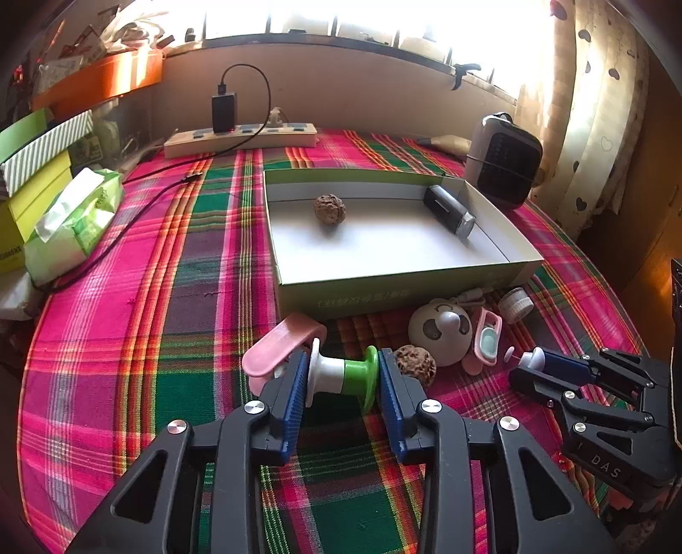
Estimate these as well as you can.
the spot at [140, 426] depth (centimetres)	9.6
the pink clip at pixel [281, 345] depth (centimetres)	12.2
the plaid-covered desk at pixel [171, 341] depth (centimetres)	13.4
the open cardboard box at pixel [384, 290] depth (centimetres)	15.4
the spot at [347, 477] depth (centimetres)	10.2
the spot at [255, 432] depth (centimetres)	6.9
